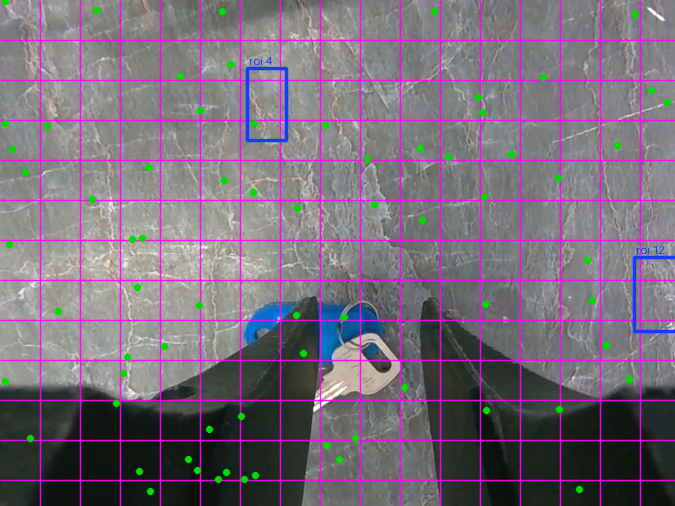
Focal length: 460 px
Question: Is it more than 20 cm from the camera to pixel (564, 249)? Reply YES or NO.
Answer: NO

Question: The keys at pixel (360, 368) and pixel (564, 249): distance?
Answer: 8.8 cm

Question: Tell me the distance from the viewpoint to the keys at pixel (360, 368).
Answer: 16.6 cm

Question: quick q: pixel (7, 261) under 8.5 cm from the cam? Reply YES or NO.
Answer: NO

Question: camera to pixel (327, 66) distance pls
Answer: 15.3 cm

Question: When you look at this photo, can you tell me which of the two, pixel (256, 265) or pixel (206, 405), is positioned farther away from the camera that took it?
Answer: pixel (256, 265)

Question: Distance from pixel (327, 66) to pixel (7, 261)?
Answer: 12.6 cm

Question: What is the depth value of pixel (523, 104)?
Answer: 15.6 cm

